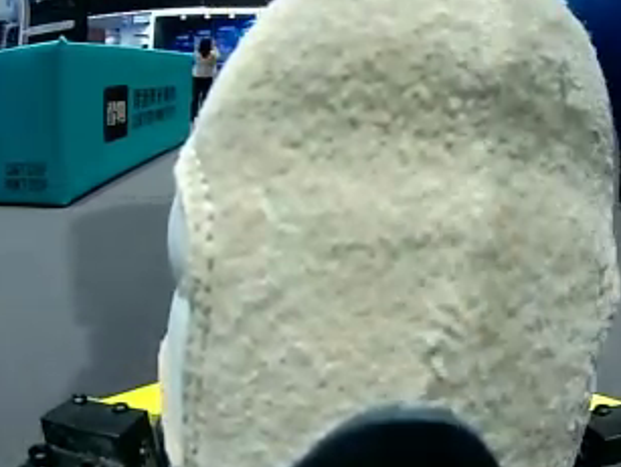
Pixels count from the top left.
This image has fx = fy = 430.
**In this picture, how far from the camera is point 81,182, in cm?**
35.3 centimeters

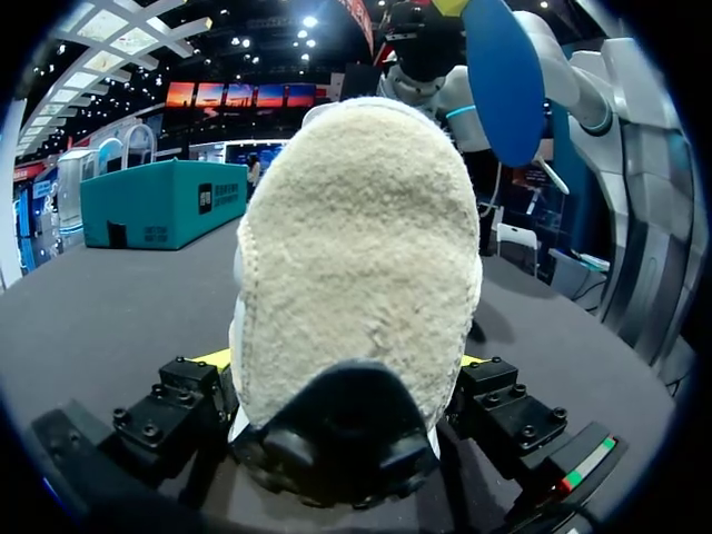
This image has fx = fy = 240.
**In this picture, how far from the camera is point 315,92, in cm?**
453.7 centimeters

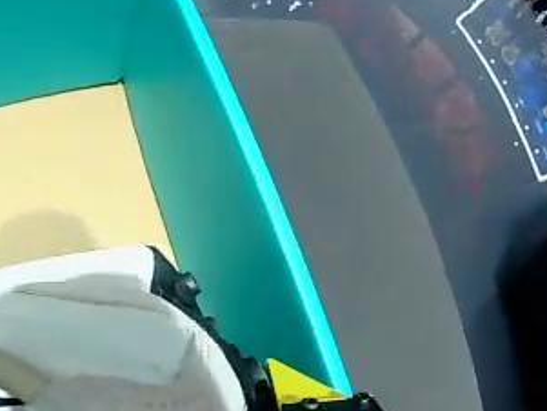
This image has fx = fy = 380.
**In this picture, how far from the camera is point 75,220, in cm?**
23.8 centimeters

